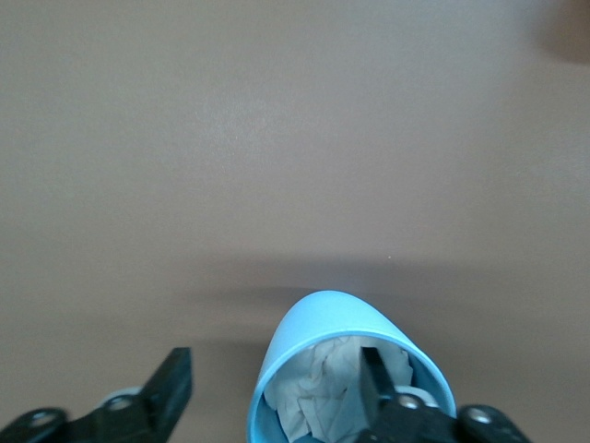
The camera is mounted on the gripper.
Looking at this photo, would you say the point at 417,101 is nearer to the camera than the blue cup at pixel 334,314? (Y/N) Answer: N
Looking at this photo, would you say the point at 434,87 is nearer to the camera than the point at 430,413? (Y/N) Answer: N
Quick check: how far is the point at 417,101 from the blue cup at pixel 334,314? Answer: approx. 0.143 meters
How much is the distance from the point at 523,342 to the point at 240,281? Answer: approx. 0.194 meters
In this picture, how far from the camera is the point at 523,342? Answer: approx. 0.238 meters
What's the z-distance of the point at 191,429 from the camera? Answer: approx. 0.240 meters
